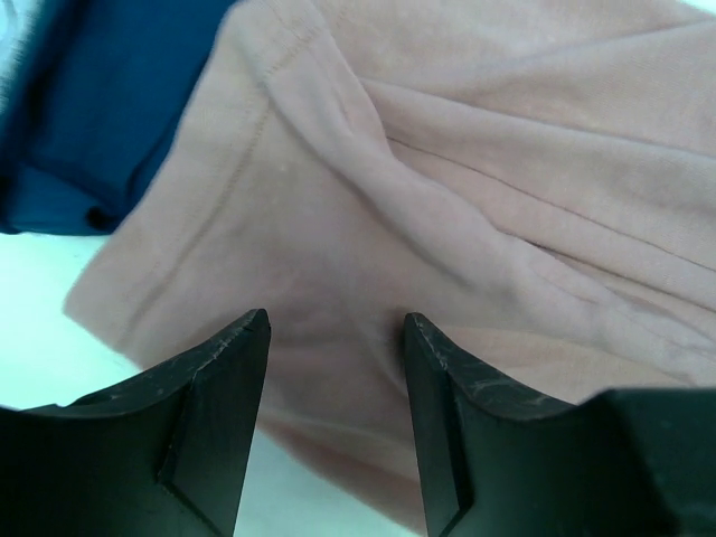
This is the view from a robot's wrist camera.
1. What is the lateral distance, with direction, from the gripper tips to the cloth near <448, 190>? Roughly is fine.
40mm right
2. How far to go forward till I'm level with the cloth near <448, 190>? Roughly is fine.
41mm
